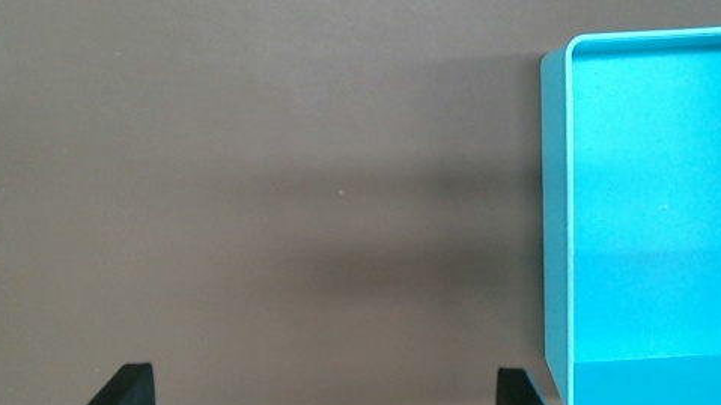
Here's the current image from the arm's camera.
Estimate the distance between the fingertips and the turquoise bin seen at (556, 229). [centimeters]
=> approx. 37 cm
